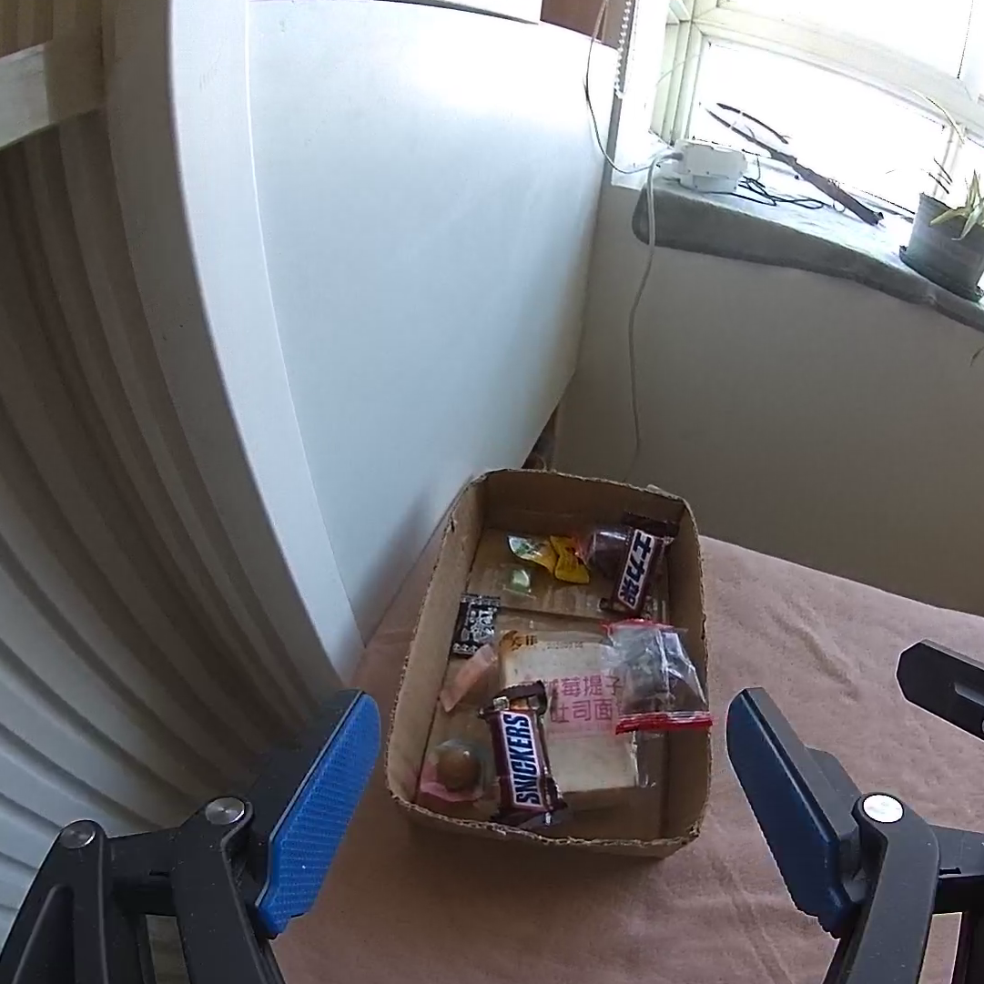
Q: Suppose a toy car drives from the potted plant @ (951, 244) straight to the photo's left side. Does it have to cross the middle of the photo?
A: yes
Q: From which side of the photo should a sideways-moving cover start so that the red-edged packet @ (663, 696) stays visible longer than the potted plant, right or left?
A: right
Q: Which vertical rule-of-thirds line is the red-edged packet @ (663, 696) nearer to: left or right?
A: right
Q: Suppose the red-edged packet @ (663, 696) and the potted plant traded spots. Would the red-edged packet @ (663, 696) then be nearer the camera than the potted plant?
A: no
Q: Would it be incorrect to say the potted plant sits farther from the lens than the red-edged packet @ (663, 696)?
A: no
